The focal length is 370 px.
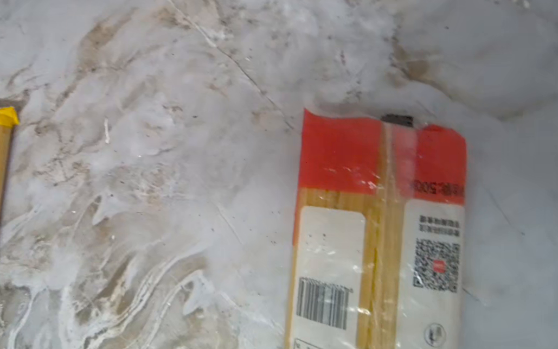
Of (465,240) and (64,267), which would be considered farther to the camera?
(64,267)

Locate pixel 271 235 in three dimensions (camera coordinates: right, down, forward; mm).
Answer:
(-7, 37, 240)

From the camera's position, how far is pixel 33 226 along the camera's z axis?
10.26 inches

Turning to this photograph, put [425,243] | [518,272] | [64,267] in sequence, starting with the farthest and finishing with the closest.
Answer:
[64,267], [518,272], [425,243]

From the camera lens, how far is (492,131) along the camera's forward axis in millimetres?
235

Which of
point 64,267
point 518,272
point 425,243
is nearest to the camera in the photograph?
point 425,243

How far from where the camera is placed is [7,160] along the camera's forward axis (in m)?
0.27

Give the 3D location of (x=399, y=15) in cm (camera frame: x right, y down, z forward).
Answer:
(7.1, -9.2, 24.6)

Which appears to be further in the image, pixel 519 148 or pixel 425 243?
pixel 519 148

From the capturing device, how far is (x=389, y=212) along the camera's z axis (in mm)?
208

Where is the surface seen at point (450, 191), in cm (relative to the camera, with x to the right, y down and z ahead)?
(8.4, 0.8, 21.3)

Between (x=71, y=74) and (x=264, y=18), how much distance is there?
161 millimetres

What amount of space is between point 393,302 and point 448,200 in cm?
5.6

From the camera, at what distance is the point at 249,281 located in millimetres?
238

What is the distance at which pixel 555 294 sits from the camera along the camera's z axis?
0.22 metres

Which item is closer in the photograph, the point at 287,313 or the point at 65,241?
the point at 287,313

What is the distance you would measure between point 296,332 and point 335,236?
5.4 centimetres

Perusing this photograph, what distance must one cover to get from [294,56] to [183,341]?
193 mm

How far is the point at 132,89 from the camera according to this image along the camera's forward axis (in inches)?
10.31

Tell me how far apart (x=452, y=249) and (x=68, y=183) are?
0.26 m

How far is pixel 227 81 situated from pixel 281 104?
0.135 feet

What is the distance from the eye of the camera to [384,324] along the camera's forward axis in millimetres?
202

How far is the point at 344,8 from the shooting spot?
0.25m
